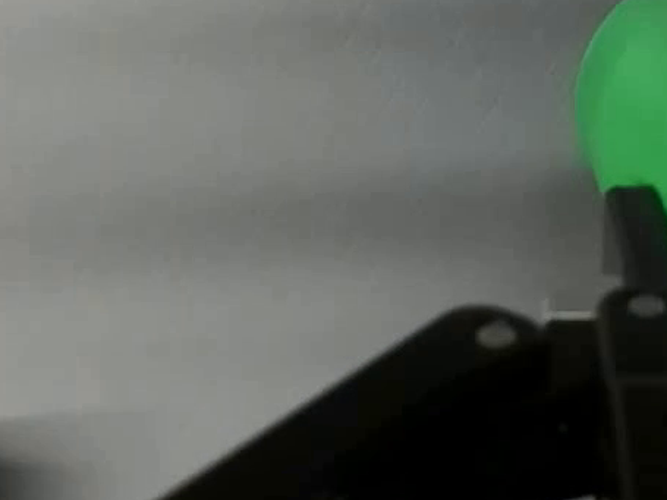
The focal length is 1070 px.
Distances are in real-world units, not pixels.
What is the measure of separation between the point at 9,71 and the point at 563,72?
0.451ft

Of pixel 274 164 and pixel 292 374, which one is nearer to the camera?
pixel 274 164

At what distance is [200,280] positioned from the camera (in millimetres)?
294

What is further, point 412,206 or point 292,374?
point 292,374

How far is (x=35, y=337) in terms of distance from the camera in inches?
11.89

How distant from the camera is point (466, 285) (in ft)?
0.969

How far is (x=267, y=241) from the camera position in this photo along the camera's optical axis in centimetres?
28.9

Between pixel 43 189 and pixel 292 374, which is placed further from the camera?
pixel 292 374

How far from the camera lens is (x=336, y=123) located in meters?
0.274

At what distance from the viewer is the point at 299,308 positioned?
0.298m

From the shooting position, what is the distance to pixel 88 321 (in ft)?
0.983

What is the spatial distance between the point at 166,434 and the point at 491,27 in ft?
0.482

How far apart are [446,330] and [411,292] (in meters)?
0.174

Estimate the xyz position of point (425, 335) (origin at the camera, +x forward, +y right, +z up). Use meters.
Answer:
(0.122, 0.011, -0.010)

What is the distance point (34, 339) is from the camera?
0.302 metres

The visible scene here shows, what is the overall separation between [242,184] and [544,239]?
0.271 ft

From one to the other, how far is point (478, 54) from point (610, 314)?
0.516ft

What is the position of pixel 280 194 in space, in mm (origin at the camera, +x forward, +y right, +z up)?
(283, -13, 15)

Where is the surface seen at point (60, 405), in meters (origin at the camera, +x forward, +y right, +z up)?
(0.311, -0.074, -0.042)

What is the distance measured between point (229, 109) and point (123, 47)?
2.9 centimetres

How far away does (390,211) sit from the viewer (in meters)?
0.285
